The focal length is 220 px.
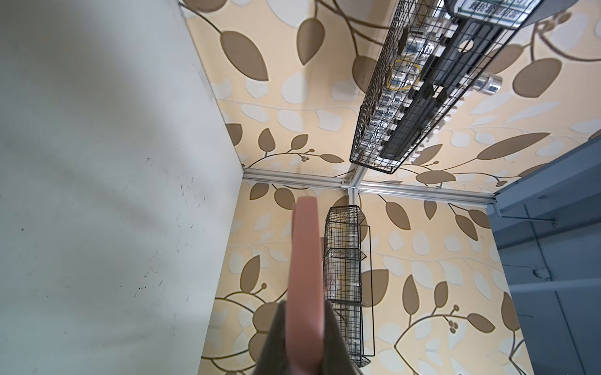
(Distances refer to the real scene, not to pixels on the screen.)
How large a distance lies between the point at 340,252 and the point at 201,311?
414mm

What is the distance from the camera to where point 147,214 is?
0.325 metres

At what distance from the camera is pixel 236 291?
0.693 meters

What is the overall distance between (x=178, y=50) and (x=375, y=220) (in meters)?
0.716

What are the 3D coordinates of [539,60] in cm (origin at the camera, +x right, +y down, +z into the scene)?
(44.2, -21.9, 40.1)

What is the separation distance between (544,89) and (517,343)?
677 millimetres

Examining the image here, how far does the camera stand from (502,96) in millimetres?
472

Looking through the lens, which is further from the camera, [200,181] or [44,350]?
[200,181]

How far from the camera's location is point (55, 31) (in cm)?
19.4

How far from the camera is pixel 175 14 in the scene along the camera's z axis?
349 mm

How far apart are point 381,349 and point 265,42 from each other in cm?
78.8

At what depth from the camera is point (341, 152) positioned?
699 millimetres

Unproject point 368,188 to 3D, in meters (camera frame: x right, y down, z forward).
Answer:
(0.255, 0.003, 0.830)

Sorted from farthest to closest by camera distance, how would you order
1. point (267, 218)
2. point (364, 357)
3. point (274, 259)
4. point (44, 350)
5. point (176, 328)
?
point (267, 218) → point (274, 259) → point (364, 357) → point (176, 328) → point (44, 350)

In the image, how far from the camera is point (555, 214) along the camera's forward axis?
2.316 m

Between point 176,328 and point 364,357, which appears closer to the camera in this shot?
point 176,328

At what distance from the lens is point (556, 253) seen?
2261 millimetres

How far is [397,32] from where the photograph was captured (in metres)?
0.275

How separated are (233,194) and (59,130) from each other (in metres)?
0.501

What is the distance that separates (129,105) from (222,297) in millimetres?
579

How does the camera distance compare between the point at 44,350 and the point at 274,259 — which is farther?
the point at 274,259

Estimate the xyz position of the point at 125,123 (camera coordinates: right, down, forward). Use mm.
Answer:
(-213, -73, 273)

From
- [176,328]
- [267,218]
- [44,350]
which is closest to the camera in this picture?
[44,350]
